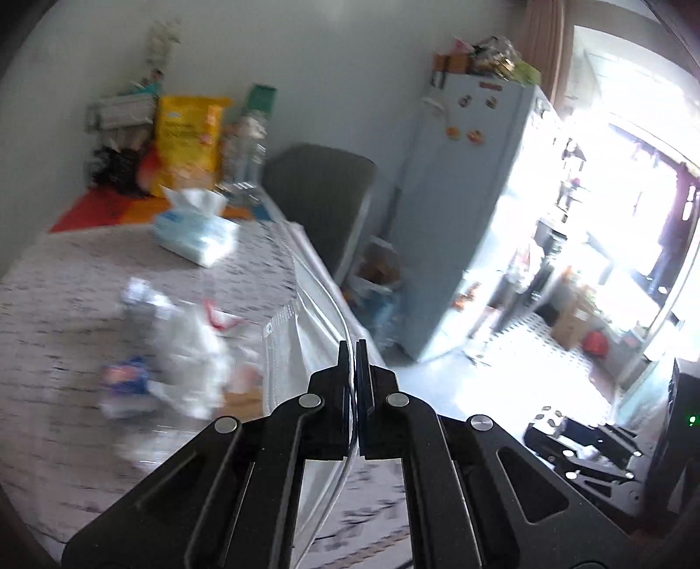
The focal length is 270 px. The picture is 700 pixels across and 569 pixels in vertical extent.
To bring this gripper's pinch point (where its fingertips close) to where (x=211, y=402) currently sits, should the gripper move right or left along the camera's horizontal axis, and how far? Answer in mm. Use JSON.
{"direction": "left", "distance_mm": 112}

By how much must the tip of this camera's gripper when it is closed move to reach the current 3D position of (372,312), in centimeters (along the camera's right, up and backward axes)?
(11.0, -11.3, -110.5)

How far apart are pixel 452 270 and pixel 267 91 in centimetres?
102.9

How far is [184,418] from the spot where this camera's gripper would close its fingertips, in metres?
0.160

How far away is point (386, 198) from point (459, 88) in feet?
2.224

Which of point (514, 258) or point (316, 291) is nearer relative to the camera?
point (316, 291)

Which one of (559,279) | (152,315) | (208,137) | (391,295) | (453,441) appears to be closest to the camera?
(453,441)

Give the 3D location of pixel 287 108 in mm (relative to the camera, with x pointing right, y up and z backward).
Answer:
(-239, 664, -867)

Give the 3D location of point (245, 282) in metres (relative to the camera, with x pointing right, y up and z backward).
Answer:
(-0.160, -0.003, -0.396)

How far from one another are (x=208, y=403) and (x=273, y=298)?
218 mm

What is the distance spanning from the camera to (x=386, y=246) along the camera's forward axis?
131.7cm

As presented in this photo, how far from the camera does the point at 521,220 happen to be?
3.627 feet

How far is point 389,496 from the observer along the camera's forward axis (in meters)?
0.185

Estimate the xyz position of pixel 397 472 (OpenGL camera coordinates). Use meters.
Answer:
(0.047, -0.184, -0.209)

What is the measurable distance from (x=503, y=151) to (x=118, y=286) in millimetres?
1196

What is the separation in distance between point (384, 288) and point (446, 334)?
0.452 m

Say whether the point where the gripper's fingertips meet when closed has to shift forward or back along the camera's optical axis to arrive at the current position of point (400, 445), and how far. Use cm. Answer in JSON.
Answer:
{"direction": "back", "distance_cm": 6.3}

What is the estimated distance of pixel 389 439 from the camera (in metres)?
0.069

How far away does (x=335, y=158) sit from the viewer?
927 mm

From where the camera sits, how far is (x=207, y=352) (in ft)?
0.786

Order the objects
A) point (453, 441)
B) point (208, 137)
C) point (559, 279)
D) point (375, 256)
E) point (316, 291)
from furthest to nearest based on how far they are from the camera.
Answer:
point (559, 279), point (375, 256), point (208, 137), point (316, 291), point (453, 441)

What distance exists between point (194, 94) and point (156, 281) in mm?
778

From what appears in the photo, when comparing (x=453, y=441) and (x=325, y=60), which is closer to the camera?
(x=453, y=441)

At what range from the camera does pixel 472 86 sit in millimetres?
850

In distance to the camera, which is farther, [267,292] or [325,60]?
[325,60]

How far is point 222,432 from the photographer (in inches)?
2.42

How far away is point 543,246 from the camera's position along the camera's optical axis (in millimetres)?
1437
